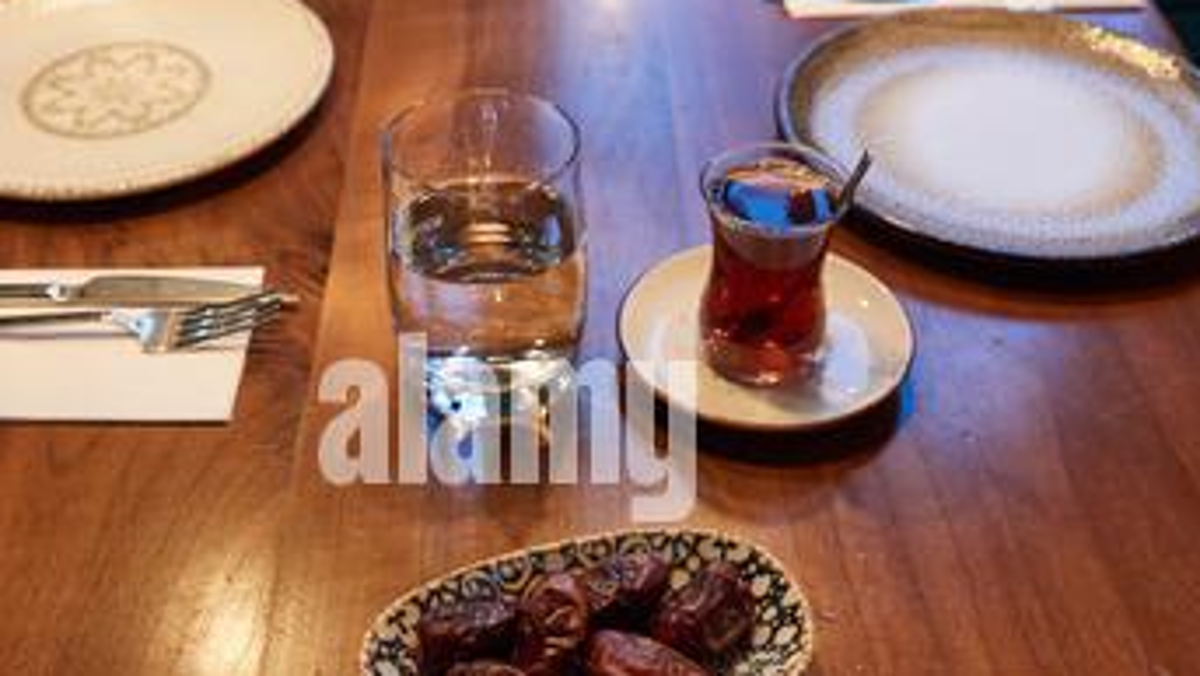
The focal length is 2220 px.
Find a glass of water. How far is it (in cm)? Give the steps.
Position in the image: (488, 246)
Opposite edges: (474, 89), (502, 415)
Size in pixels = √((502 − 474)² + (415 − 89)²) = 327 px
True size ≈ 13.1 cm
Distance = focal length × true size ÷ size in pixels = 2220 × 13.1 ÷ 327 = 88.9 cm
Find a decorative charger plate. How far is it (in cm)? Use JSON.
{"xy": [1026, 134], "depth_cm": 100.6}
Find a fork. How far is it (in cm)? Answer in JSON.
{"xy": [127, 320], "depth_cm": 93.0}
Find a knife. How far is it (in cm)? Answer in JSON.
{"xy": [43, 292], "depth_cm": 94.7}
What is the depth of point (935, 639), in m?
0.794
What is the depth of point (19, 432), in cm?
88.7
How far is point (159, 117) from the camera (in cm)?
105.1
